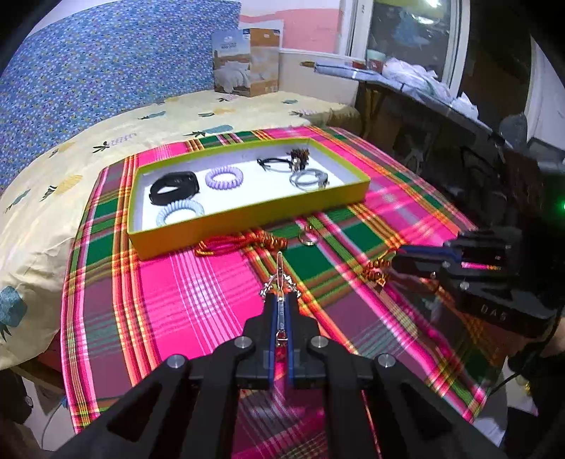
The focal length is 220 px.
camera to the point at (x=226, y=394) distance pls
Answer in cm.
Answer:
Around 5.2 centimetres.
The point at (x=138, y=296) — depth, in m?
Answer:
The point at (x=138, y=296) sits about 0.150 metres away.
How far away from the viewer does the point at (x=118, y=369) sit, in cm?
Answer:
Approximately 10.5 centimetres.
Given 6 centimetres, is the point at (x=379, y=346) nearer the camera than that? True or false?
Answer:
False.
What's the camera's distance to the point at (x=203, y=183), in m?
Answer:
It's about 0.269 metres away.
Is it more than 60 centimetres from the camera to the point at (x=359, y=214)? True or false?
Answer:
False.
